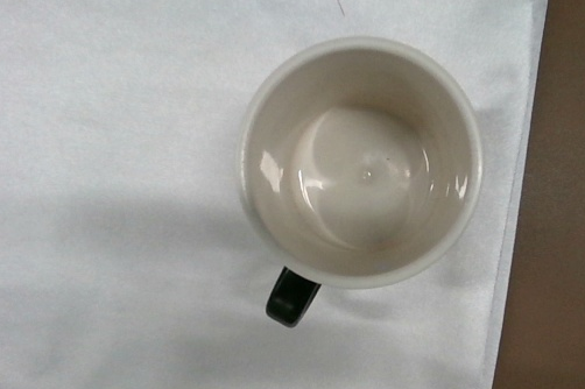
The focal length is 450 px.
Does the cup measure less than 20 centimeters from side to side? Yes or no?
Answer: Yes
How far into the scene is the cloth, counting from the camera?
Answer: 26.3 centimeters
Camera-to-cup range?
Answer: 25.0 centimeters
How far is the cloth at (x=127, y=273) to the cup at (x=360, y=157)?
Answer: 15.2 centimeters
